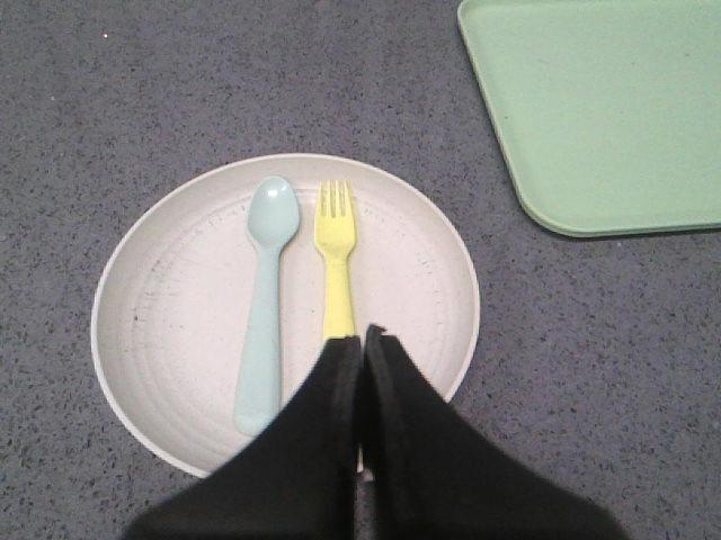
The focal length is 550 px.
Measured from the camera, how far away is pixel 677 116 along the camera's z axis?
404 mm

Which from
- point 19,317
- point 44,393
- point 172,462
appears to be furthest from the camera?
point 19,317

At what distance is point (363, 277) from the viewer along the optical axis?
32.7 centimetres

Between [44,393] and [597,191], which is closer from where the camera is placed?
[44,393]

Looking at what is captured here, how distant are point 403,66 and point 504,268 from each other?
0.651ft

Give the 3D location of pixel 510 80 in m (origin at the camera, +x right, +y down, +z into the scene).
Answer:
(0.116, -0.128, 0.430)

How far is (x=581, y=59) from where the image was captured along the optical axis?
44.5 centimetres

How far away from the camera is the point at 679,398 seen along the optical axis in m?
0.284

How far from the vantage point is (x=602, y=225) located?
334 mm

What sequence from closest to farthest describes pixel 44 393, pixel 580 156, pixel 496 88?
1. pixel 44 393
2. pixel 580 156
3. pixel 496 88

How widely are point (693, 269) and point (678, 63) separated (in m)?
0.200

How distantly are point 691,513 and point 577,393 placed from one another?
6.9 centimetres

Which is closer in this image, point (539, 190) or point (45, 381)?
point (45, 381)

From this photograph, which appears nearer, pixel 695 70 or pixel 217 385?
pixel 217 385

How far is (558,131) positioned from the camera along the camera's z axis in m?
0.397

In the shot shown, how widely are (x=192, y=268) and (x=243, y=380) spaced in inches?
3.26

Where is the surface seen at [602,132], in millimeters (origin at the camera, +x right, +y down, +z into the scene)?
(171, -80, 396)

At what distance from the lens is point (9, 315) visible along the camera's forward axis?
1.011ft

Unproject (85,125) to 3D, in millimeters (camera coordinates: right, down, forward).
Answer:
(-196, -85, 396)

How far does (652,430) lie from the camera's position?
0.274 meters

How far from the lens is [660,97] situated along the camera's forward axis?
416 mm

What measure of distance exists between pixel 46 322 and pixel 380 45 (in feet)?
1.046

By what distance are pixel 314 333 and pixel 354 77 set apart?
8.78 inches
